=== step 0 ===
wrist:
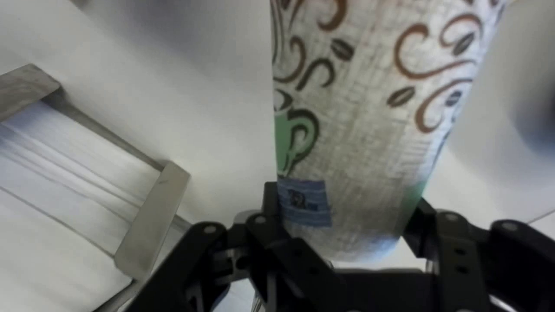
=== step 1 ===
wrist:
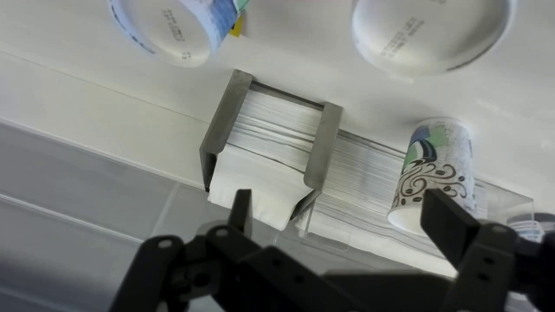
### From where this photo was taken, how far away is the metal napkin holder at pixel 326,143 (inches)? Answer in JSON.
{"answer_in": 14.3}

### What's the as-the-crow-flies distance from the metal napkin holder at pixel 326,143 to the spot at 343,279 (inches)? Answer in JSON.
{"answer_in": 11.0}

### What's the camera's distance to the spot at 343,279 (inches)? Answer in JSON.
{"answer_in": 3.6}

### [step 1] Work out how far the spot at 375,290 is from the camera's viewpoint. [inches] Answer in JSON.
{"answer_in": 3.5}

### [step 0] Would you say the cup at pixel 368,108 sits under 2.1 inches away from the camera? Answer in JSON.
{"answer": false}

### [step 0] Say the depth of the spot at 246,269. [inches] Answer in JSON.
{"answer_in": 4.7}

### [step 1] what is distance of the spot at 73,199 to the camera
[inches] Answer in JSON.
{"answer_in": 18.2}

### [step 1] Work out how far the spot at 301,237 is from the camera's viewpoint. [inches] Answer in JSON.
{"answer_in": 19.5}

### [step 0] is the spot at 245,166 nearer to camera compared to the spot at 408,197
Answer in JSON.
{"answer": false}

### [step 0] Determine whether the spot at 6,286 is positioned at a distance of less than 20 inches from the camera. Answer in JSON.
{"answer": true}

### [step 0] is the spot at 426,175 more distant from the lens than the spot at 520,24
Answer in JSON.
{"answer": false}

